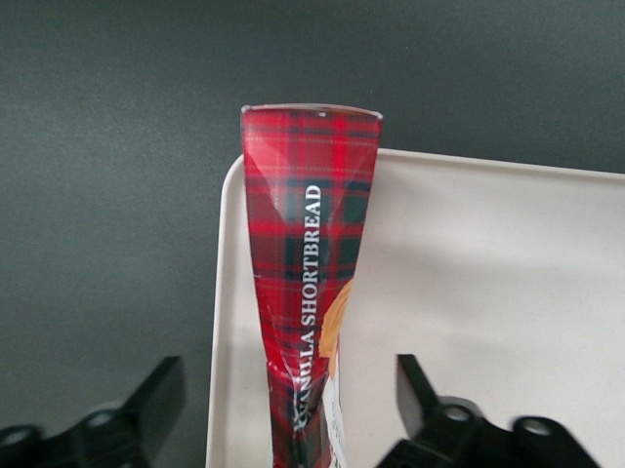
Please give the three-axis offset from the jaws to the red cookie box seen at (x=308, y=292). [mm] Format: JSON Count left and down and forward as positive. Answer: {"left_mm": -10, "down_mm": -45, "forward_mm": -45}
